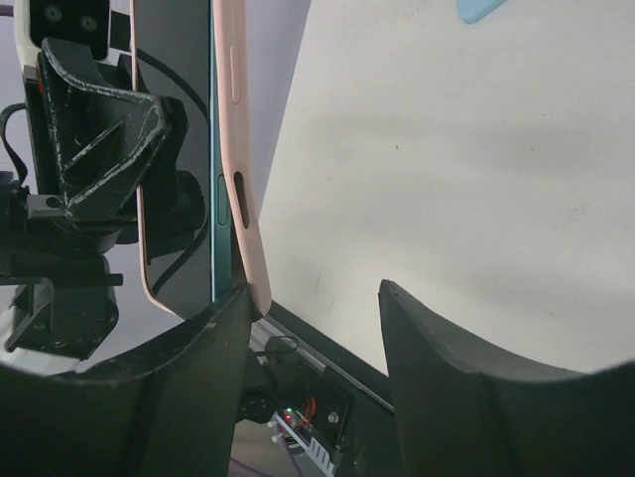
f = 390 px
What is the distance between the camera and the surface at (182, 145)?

15.3cm

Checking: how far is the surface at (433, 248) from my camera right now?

42.9cm

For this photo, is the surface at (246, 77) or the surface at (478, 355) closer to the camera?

the surface at (478, 355)

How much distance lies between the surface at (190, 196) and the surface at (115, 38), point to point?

16.6cm

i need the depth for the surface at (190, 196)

15.6cm

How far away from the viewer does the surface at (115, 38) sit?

24.8cm

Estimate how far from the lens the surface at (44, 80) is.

19.9cm

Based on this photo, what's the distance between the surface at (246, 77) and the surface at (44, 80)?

14.0cm

